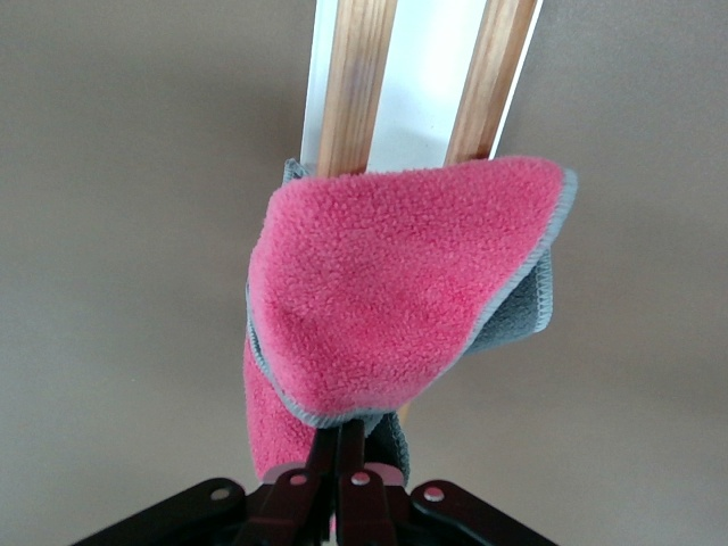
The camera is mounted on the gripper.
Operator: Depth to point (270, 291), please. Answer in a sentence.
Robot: In camera coordinates, point (270, 291) has a depth of 0.134 meters.
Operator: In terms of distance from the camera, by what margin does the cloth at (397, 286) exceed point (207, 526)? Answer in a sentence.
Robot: From the camera, the cloth at (397, 286) is more distant than point (207, 526) by 0.033 meters.
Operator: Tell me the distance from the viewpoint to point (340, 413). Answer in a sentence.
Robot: The distance between the lens and point (340, 413) is 0.143 meters.
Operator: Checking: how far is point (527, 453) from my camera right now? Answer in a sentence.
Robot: Point (527, 453) lies at roughly 0.358 meters from the camera.
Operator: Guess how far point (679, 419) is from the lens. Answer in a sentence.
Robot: Point (679, 419) is at a depth of 0.328 meters.
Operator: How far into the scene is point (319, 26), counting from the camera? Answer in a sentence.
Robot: Point (319, 26) is at a depth of 0.218 meters.
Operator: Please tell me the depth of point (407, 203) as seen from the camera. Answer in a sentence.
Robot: Seen from the camera, point (407, 203) lies at a depth of 0.125 meters.
